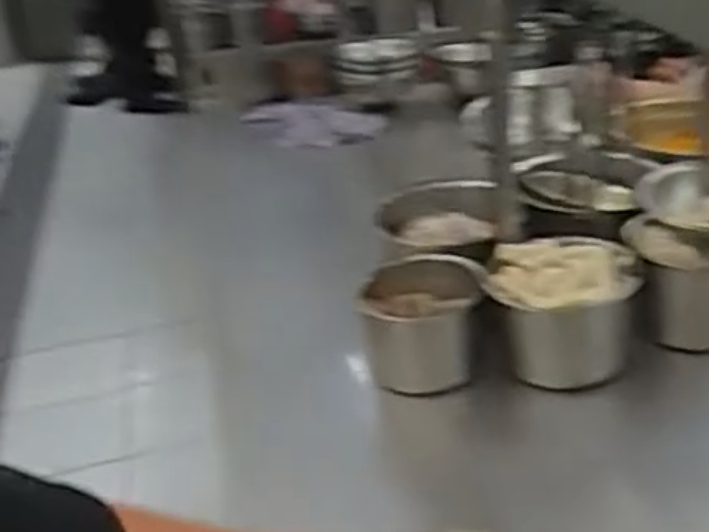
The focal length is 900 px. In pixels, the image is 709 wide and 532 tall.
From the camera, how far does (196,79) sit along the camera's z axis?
2.148m

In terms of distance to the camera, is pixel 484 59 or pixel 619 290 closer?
pixel 619 290

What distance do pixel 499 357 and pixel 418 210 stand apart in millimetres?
295

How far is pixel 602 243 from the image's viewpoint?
0.935 m

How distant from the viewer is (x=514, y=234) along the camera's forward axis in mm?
974

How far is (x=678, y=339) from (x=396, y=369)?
32.2cm

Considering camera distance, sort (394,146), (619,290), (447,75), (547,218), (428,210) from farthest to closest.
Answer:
(447,75)
(394,146)
(428,210)
(547,218)
(619,290)

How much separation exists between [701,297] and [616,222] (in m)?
0.125

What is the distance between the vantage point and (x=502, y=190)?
1081 millimetres

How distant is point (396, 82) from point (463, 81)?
175 millimetres

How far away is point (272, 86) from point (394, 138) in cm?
79.3

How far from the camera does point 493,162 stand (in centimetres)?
124.7

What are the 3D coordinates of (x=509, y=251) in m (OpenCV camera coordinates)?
(0.162, -0.015, 0.934)

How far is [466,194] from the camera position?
3.575 ft

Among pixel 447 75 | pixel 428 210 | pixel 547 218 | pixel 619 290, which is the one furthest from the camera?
pixel 447 75

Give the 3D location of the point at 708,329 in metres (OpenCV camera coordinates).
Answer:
(0.406, 0.074, 0.984)

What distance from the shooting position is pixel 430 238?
3.387 ft

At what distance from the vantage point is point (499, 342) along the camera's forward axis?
2.921 ft

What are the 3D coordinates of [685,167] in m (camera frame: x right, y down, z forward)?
(0.369, -0.112, 0.961)

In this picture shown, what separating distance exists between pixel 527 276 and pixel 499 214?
7.06 inches

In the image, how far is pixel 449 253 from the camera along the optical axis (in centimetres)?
97.2

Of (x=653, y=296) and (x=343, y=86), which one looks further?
(x=343, y=86)

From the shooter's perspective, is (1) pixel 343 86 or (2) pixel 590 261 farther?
(1) pixel 343 86
